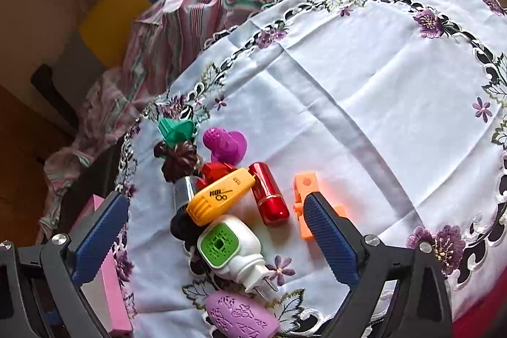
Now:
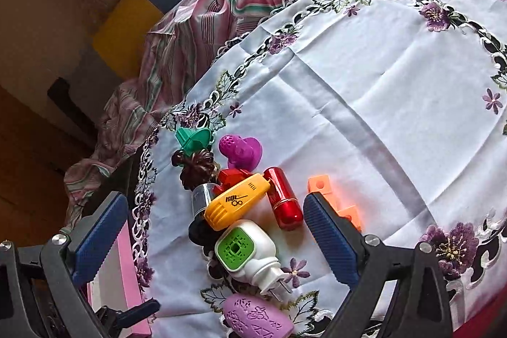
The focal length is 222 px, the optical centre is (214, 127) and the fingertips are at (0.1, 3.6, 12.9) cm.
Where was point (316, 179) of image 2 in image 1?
[303, 176]
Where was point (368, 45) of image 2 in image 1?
[360, 46]
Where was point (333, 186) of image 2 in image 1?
[320, 184]
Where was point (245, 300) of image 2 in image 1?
[229, 298]
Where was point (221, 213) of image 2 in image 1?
[205, 208]
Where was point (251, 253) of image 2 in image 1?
[236, 249]
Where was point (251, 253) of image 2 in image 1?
[235, 250]
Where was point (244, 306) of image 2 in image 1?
[228, 303]
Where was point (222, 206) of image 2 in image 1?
[205, 200]
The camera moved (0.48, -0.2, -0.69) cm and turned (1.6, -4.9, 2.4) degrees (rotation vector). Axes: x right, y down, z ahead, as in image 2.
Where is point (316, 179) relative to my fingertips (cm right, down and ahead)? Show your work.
In image 1: (303, 176)
Lens distortion: too large to triangulate
Estimated depth: about 18.4 cm
Right of the camera: about 9.3 cm
Down from the camera: about 4.8 cm
Offset = (right, down, depth) - fingertips = (9.3, 4.8, 18.4) - (0.1, 3.6, 12.9) = (9.2, 1.2, 5.5) cm
Between the fingers? no
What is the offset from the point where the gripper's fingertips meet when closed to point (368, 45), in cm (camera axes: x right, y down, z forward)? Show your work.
In image 1: (360, 46)
Lens distortion: too large to triangulate
Estimated depth: about 22.8 cm
Right of the camera: about 20.4 cm
Down from the camera: about -11.0 cm
Offset = (right, down, depth) - fingertips = (20.4, -11.0, 22.8) - (0.1, 3.6, 12.9) = (20.3, -14.6, 9.9) cm
Between the fingers? no
